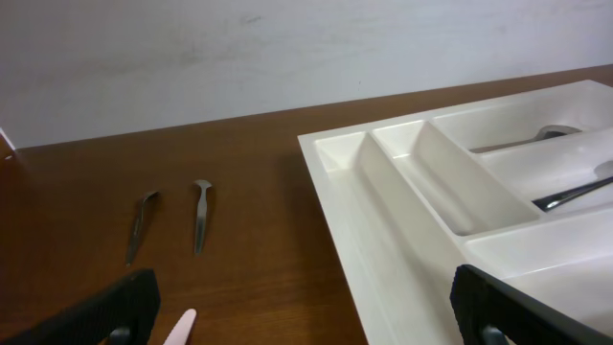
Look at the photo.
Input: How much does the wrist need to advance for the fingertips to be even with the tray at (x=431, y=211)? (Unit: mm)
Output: 158mm in the pointing direction.
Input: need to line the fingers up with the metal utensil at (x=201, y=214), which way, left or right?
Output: The metal utensil at (x=201, y=214)? left.
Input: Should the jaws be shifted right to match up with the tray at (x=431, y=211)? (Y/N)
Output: Y.
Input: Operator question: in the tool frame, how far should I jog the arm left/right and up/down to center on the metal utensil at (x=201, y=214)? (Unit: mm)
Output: It's 129mm left and 138mm down in the gripper's frame.
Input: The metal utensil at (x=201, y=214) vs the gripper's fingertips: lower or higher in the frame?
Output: The metal utensil at (x=201, y=214) is higher in the frame.
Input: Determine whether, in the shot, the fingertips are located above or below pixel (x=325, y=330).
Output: In the shot, the fingertips are above pixel (x=325, y=330).
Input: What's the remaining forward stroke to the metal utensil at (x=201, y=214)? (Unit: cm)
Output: Estimated 25cm.
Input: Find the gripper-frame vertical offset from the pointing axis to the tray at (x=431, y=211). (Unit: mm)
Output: The up/down offset of the tray at (x=431, y=211) from the tool axis, in the gripper's frame, is 76mm down.
